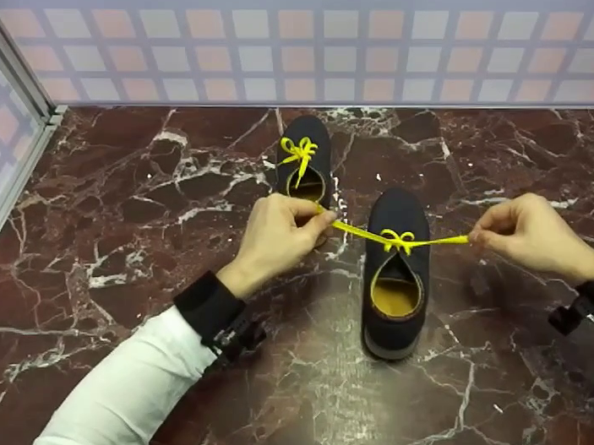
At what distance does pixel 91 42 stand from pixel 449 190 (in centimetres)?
67.6

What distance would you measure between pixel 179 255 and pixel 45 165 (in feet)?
1.034

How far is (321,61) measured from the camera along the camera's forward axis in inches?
32.08

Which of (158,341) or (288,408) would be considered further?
(288,408)

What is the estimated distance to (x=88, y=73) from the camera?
2.840 ft

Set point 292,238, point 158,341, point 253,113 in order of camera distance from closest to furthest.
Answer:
point 158,341 → point 292,238 → point 253,113

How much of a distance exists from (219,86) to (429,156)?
1.394ft

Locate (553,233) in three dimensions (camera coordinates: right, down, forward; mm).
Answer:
(294, 13, 484)

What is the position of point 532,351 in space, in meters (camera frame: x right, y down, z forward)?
(0.311, 0.171, 0.568)

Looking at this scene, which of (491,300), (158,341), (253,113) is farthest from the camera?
(253,113)

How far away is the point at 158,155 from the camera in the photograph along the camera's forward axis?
31.55 inches

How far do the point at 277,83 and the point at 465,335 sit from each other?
1.857 feet

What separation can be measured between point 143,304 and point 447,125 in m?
0.601

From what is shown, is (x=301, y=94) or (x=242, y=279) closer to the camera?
(x=242, y=279)

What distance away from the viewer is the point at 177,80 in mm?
863

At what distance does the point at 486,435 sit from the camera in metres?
0.516

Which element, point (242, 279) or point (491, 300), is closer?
point (242, 279)

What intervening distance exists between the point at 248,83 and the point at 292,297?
44.8 centimetres

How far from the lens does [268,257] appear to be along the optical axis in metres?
0.512

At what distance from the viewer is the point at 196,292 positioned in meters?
0.489

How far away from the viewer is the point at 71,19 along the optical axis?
77.2 cm

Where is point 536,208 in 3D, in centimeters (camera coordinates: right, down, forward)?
(28.4, -1.6, 50.2)

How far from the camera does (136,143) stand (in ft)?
2.691
